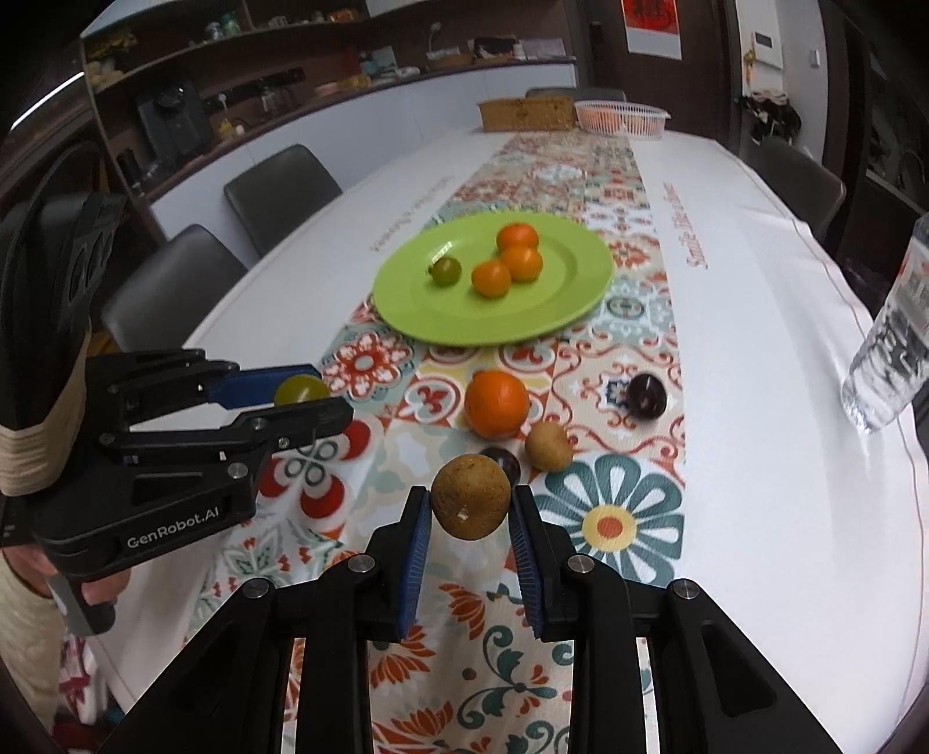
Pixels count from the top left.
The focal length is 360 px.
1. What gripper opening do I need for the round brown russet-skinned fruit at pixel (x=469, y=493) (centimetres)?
2.8
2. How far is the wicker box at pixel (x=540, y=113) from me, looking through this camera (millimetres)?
716
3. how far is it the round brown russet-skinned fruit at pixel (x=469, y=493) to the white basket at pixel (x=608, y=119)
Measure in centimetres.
97.9
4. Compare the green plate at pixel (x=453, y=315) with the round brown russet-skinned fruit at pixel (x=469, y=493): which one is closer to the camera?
round brown russet-skinned fruit
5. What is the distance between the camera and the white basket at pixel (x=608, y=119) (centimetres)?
64.9
